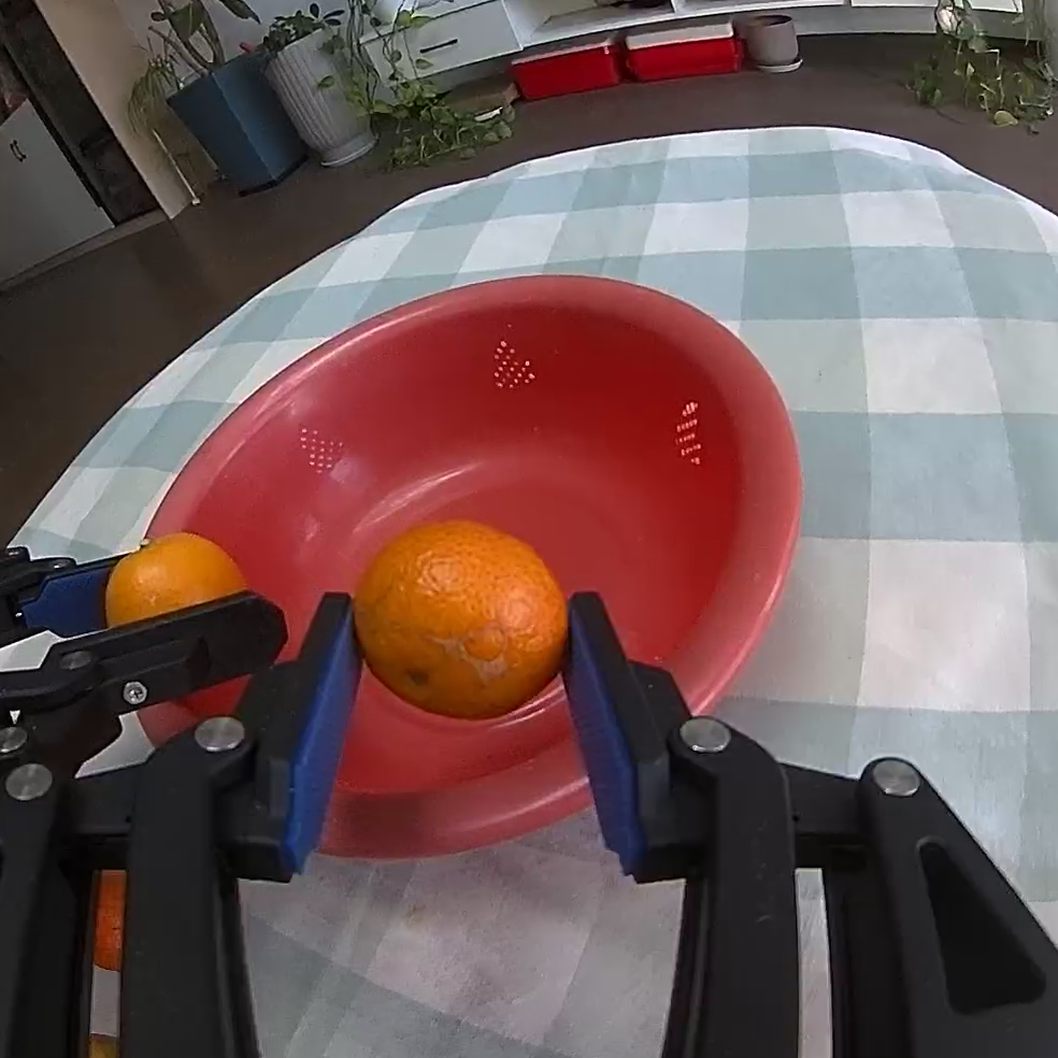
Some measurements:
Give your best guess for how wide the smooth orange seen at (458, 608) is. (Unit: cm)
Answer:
3.7
